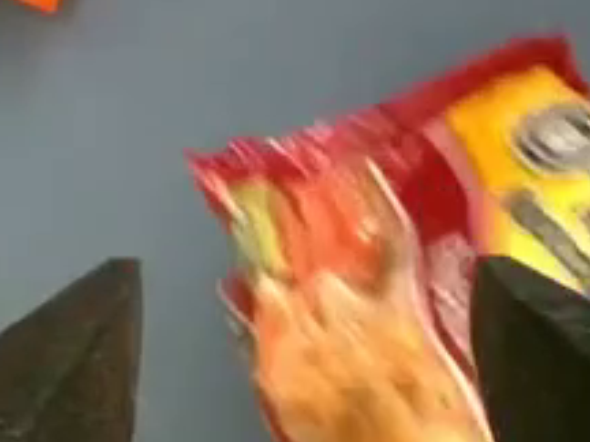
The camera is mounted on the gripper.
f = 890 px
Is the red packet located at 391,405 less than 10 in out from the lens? yep
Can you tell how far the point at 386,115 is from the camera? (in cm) 21.4 cm
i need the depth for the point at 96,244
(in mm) 250 mm
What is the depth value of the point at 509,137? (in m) 0.205 m
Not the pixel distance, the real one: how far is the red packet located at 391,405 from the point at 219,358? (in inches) 2.9 in
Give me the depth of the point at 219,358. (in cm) 23.3 cm
